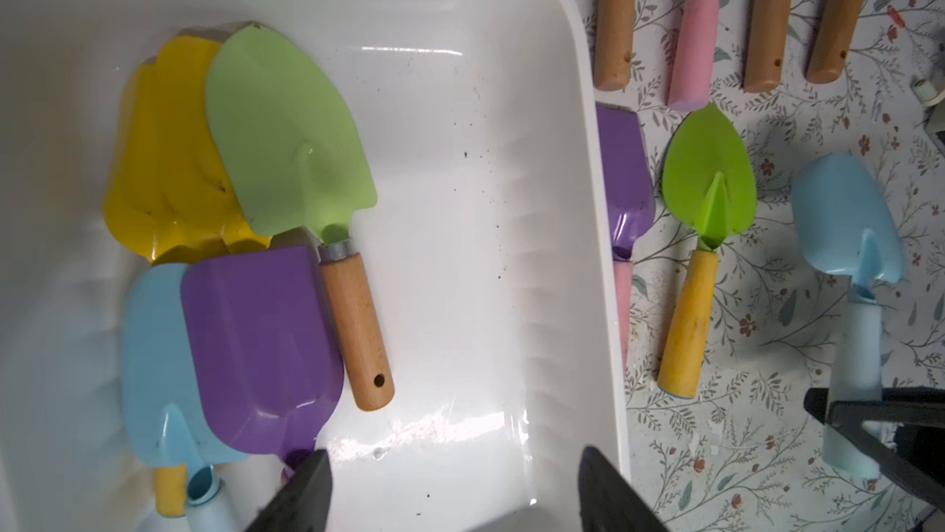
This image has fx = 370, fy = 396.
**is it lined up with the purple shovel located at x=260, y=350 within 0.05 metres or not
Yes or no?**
no

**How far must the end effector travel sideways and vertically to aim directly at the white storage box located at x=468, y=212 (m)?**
right by 0.010 metres and up by 0.006 metres

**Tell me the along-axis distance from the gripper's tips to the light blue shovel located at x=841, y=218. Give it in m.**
0.166 metres

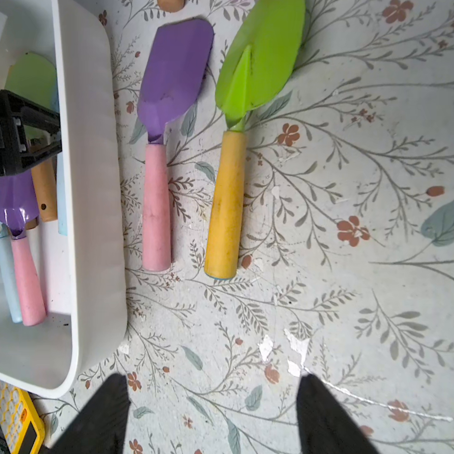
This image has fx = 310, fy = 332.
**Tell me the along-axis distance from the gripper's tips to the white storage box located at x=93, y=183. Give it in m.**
0.189 metres

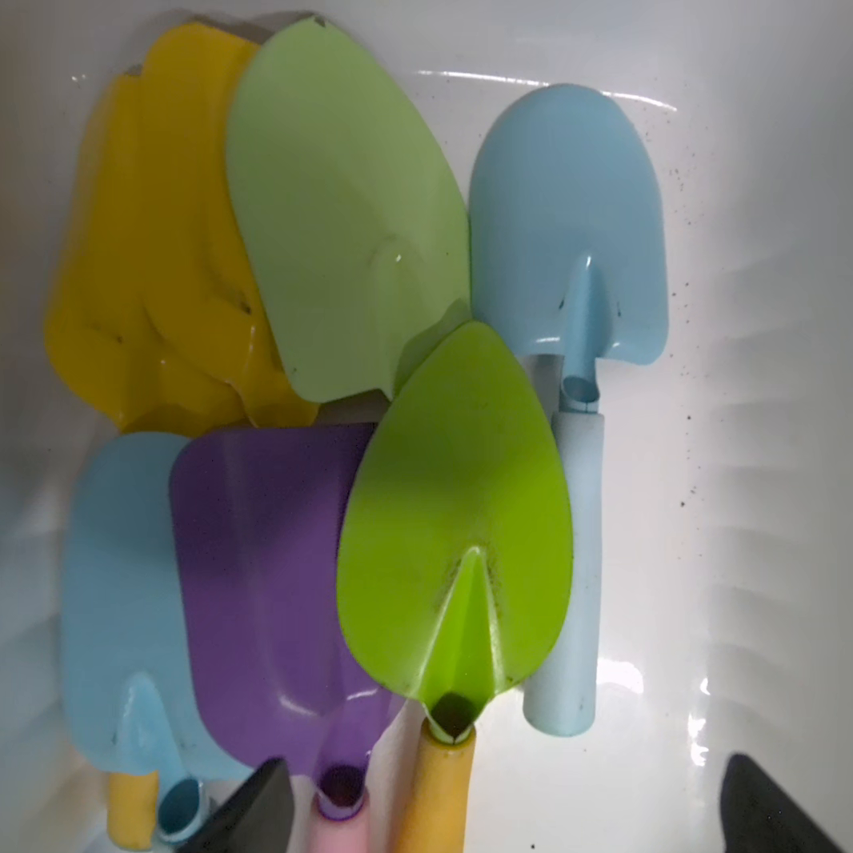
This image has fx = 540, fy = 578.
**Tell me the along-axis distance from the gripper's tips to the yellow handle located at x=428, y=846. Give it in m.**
0.034 metres

